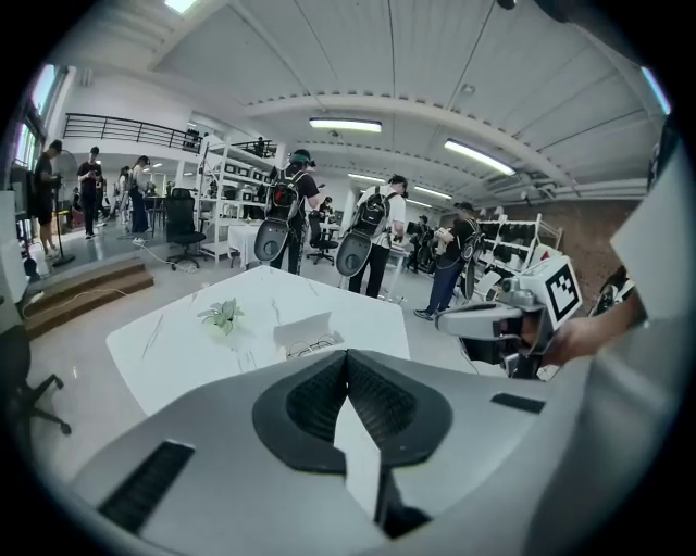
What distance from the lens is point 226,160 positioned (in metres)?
1.899

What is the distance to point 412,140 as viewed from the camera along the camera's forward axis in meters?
2.666

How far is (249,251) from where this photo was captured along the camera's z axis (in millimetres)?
1922

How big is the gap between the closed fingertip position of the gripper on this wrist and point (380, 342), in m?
0.389

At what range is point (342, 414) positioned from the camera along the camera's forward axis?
9.51 inches

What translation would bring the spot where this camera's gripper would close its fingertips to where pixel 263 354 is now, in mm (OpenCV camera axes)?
(-195, 132, 215)

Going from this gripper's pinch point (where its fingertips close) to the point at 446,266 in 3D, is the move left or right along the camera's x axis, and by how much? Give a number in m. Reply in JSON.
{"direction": "right", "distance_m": 1.326}

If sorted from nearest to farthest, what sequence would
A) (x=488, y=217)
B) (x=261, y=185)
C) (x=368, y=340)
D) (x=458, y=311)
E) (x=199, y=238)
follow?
(x=458, y=311) → (x=368, y=340) → (x=199, y=238) → (x=261, y=185) → (x=488, y=217)

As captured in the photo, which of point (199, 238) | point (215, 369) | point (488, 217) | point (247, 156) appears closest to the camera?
point (215, 369)

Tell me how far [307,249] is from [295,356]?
4.028 metres

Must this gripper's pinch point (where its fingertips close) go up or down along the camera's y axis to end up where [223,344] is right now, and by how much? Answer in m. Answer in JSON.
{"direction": "down", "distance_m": 0.114}

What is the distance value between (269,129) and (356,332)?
449.5 cm

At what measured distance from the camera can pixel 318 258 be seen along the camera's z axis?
11.795 feet

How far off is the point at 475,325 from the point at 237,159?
3.706 meters

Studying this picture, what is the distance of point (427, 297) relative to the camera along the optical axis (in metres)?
2.969

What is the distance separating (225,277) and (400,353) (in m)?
2.368

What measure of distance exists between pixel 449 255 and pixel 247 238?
8.589ft

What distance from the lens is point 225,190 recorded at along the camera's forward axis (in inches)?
87.12

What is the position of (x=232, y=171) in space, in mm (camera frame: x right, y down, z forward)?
(-1847, -1647, 2080)

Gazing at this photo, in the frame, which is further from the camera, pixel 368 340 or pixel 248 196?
pixel 248 196

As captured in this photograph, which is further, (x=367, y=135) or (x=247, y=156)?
(x=367, y=135)

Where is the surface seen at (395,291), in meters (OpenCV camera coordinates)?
(0.879, 0.344, 2.886)

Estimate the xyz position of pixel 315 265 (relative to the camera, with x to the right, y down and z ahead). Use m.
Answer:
(-0.635, -0.148, 3.346)

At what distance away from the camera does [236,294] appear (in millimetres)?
502

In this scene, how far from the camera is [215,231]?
2.108m

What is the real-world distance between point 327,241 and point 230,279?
313.7 cm

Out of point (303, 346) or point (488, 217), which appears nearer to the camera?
point (303, 346)
